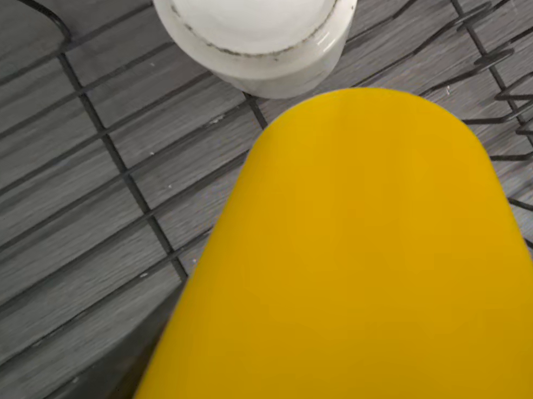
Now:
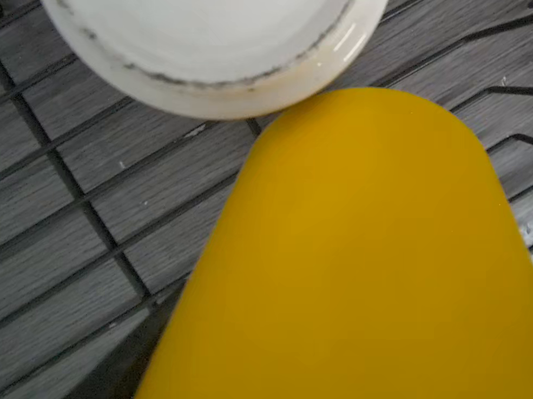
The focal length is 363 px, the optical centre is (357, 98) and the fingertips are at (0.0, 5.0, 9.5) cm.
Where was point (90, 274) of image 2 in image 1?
[120, 245]
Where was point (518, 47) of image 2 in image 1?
[455, 64]
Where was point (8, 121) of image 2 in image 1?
[66, 121]
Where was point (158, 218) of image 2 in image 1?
[180, 197]
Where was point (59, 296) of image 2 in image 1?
[93, 265]
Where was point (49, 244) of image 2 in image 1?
[88, 220]
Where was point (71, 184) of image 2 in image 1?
[118, 161]
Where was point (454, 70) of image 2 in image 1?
[410, 81]
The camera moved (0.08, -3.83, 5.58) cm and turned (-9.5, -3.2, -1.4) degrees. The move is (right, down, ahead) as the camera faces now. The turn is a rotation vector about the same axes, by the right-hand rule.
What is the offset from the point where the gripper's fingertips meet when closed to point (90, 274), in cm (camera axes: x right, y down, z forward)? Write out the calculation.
Same point in image 1: (120, 245)
Lens distortion: small
Without the rotation = (120, 245) rotated by (9.5, 3.2, 1.4) degrees = (156, 170)
Disparity in y = 170 − 274 = -104 px
Pixels from centre = 170 − 98 = 72 px
Depth = (focal length × move down − pixels from centre × move ahead) / disparity = (363 × (-3.83) − 72 × 5.58) / (-104) = (-1390.29 − 401.76) / (-104) = -1792.05 / (-104) = 17.2 cm
Right of the camera ≈ -12.7 cm
Down from the camera ≈ 7.9 cm
Offset = (right, down, depth) − fingertips = (-12.7, 7.9, 17.2) − (0.0, 5.0, 9.5) = (-12.7, 2.9, 7.7) cm
Would closing now pinch that exact spot? no
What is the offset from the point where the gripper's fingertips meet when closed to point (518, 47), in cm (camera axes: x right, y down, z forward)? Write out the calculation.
Same point in image 1: (455, 64)
Lens distortion: small
Without the rotation = (455, 64) rotated by (9.5, 3.2, 1.4) degrees = (482, 3)
Disparity in y = 3 − 47 = -44 px
Pixels from centre = 3 − 98 = -95 px
Depth = (focal length × move down − pixels from centre × move ahead) / disparity = (363 × (-3.83) − (-95) × 5.58) / (-44) = (-1390.29 − (-530.1)) / (-44) = -860.19 / (-44) = 19.5 cm
Right of the camera ≈ 8.7 cm
Down from the camera ≈ -2.5 cm
Offset = (right, down, depth) − fingertips = (8.7, -2.5, 19.5) − (0.0, 5.0, 9.5) = (8.7, -7.5, 10.0) cm
Would closing now pinch that exact spot? no
